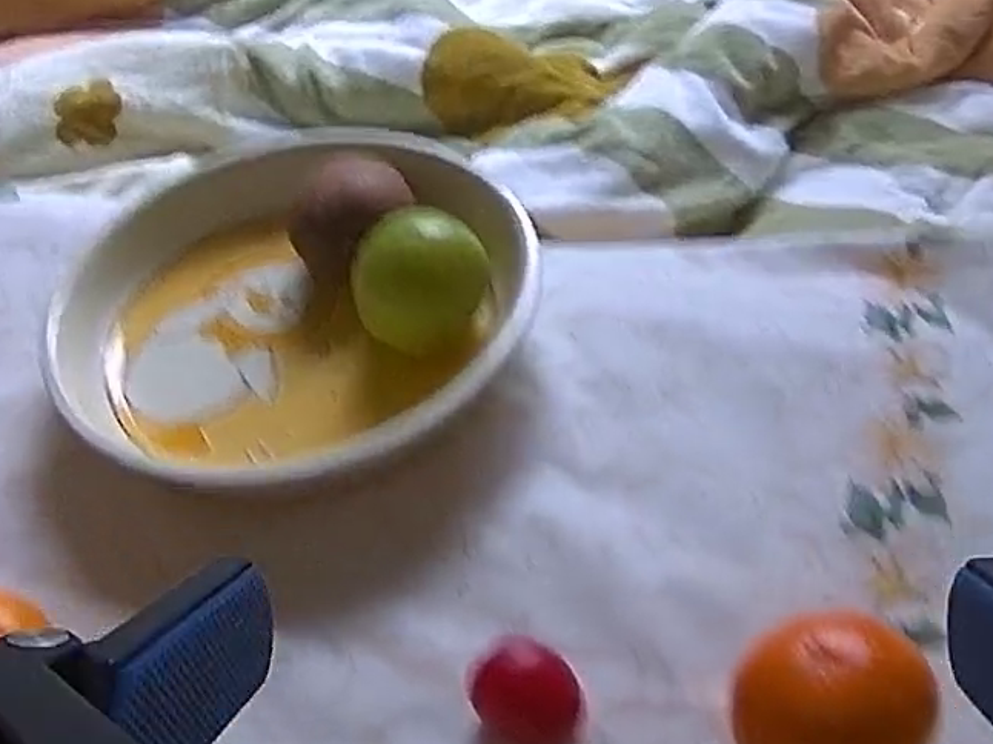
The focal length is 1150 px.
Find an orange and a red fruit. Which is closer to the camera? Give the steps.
Orange: pixel (833, 704), depth ≈ 27.7 cm
Red fruit: pixel (526, 689), depth ≈ 30.7 cm
Compare the depths: 27.7 < 30.7
Answer: orange
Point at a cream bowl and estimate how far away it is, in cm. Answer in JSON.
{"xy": [77, 371], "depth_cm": 40.5}
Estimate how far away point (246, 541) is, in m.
0.372
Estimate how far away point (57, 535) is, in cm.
37.5
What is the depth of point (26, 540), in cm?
37.2
